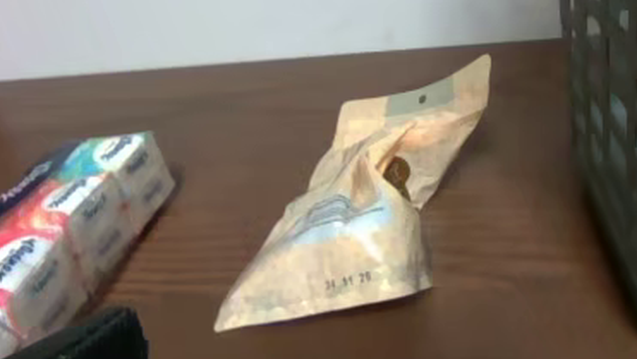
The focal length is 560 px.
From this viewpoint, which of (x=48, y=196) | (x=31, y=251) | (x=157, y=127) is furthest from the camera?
(x=157, y=127)

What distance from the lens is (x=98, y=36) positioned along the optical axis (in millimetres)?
680

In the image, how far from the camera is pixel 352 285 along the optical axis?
0.305 metres

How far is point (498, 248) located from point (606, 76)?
0.457ft

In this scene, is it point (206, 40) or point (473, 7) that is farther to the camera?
point (206, 40)

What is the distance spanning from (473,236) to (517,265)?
37mm

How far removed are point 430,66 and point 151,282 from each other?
0.349 metres

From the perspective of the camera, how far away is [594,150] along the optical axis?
30.0 cm

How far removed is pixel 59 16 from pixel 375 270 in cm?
54.5

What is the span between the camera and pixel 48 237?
341 millimetres

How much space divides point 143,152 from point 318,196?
0.461ft

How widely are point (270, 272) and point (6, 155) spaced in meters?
0.369

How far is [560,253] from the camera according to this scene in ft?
1.077

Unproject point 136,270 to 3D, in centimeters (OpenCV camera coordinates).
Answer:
(-11.8, 5.9, 39.7)

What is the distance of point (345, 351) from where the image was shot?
1.004 ft

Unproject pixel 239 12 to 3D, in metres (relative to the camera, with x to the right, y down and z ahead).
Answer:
(-0.086, -0.185, 0.630)

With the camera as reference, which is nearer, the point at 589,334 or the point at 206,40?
the point at 589,334

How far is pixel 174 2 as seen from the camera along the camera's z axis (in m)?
0.637

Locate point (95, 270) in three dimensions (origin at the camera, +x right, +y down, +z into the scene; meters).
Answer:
(-0.135, 0.055, 0.373)

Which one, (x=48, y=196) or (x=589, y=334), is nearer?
(x=589, y=334)

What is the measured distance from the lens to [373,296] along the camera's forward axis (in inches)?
11.86

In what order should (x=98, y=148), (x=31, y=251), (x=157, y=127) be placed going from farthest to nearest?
(x=157, y=127) → (x=98, y=148) → (x=31, y=251)

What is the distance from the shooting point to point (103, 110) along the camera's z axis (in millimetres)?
618
